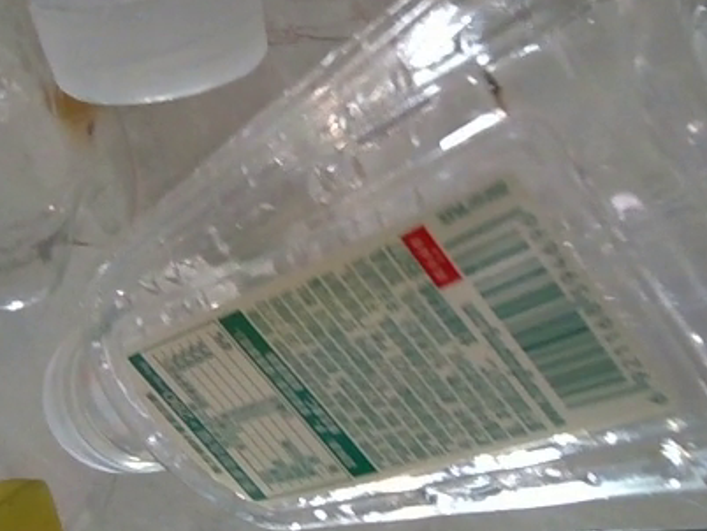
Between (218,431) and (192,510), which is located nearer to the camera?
(218,431)

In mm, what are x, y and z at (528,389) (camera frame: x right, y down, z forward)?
(17, 12, 65)

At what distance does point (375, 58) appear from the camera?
0.118 m

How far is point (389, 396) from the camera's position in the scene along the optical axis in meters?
0.075

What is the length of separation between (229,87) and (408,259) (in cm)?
8.6

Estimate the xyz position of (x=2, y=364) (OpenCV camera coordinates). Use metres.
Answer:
(-0.127, 0.036, 0.258)

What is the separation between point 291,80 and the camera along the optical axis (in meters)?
0.129

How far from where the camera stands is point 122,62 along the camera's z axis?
0.092 m

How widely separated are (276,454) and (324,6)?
7.4 cm

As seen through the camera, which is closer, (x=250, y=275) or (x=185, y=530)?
(x=250, y=275)

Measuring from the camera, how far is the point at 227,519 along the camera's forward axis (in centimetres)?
24.1

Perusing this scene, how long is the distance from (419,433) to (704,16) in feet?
0.222

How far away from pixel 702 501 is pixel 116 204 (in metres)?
0.147

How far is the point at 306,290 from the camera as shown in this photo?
7.4cm

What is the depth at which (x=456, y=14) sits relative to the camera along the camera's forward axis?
0.352ft

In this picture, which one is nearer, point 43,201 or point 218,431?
point 218,431

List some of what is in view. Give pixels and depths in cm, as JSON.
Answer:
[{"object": "pale cap", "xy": [143, 11], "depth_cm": 9.0}, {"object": "green-and-white label", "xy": [398, 336], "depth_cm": 6.9}]

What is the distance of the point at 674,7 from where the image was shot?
0.089 m
